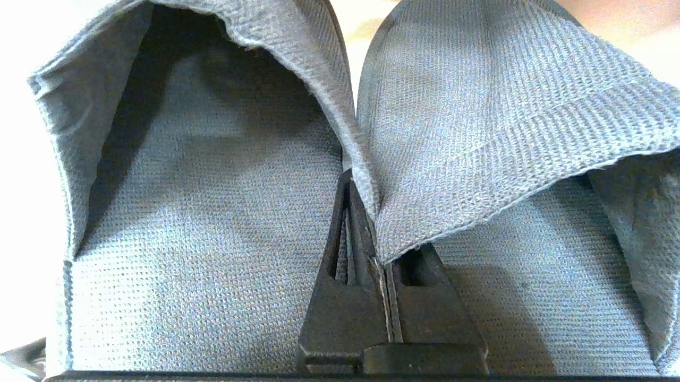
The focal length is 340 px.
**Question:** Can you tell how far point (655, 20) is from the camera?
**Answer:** ~408 millimeters.

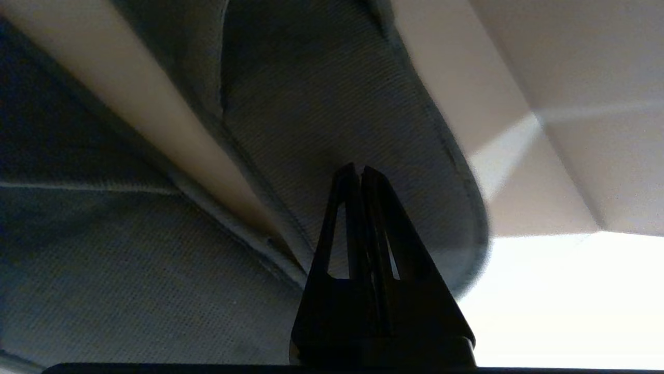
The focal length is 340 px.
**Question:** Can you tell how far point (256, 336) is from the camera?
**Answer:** ~164 millimeters.

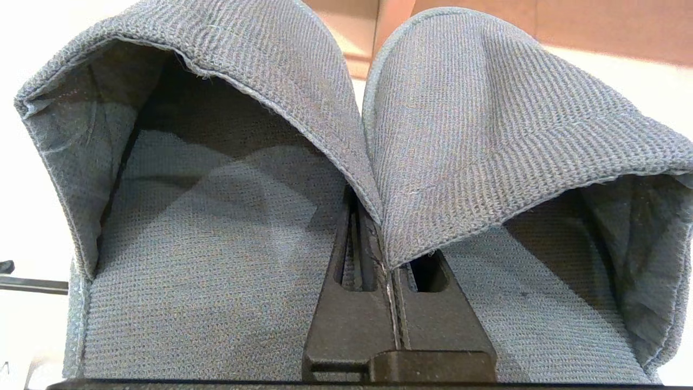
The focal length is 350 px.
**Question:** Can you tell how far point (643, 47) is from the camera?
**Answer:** ~736 millimeters.

